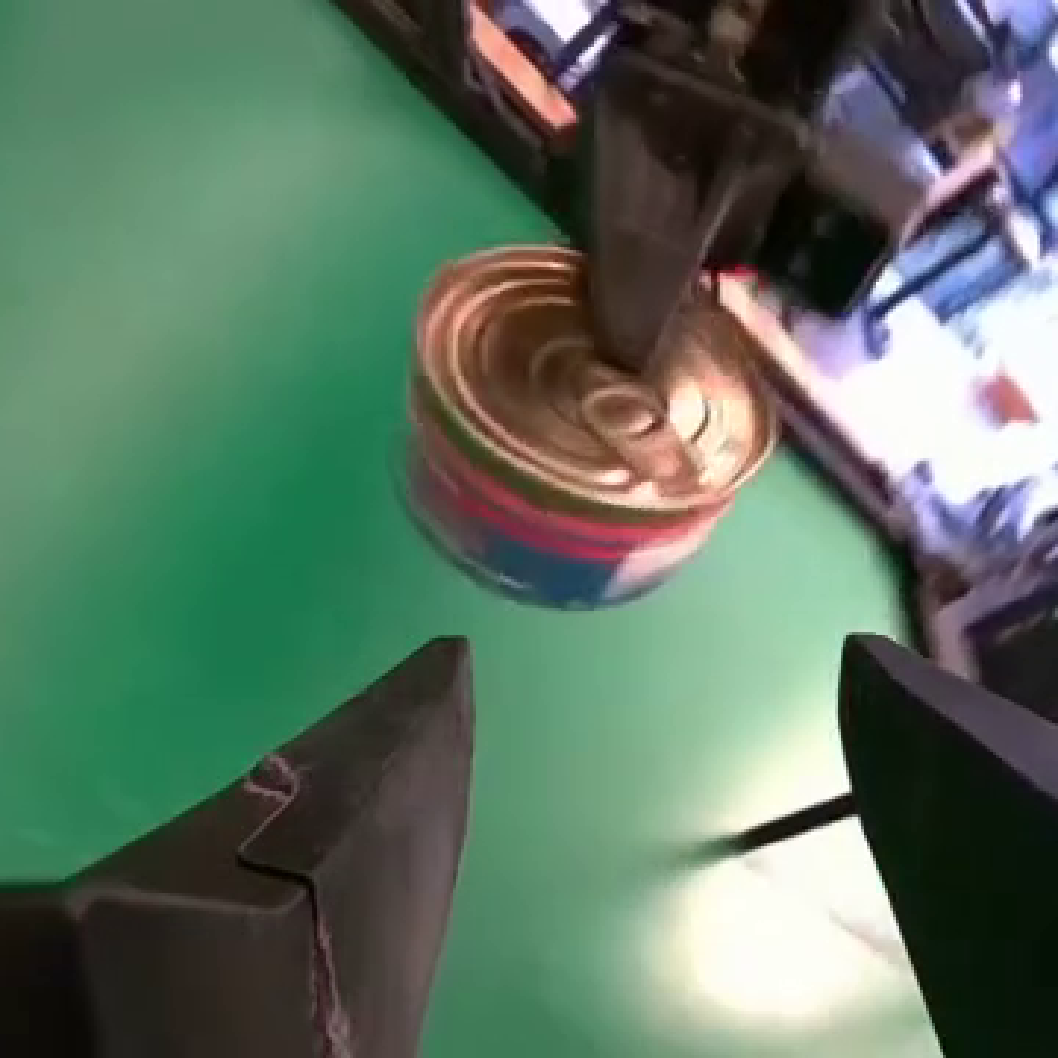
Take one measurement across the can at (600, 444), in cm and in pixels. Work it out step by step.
Actual size ≈ 7.2 cm
Opposite edges: (412, 377), (736, 493)
Size in pixels = sqrt((736 - 412)^2 + (493 - 377)^2) = 344 px
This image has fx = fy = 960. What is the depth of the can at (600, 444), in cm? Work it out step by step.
Depth = focal length * actual size / size in pixels = 960 * 7.2 / 344 = 20.1 cm
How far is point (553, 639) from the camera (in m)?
0.405
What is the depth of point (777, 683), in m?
0.530
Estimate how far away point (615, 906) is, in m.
0.356
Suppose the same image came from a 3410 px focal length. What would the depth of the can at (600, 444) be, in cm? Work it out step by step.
Depth = focal length * actual size / size in pixels = 3410 * 7.2 / 344 = 71.4 cm
